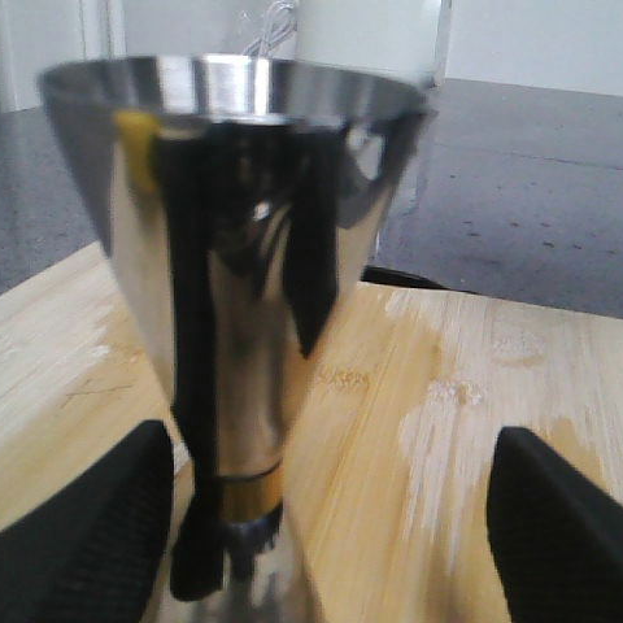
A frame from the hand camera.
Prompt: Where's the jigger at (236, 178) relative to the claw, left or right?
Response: Left.

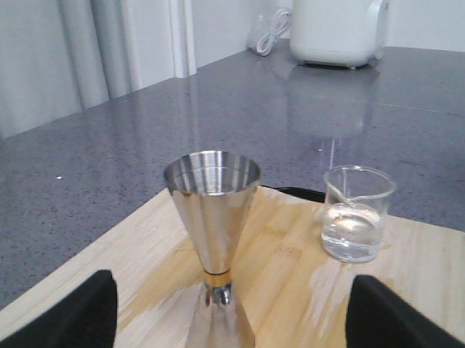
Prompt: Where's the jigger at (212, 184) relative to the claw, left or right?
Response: Left.

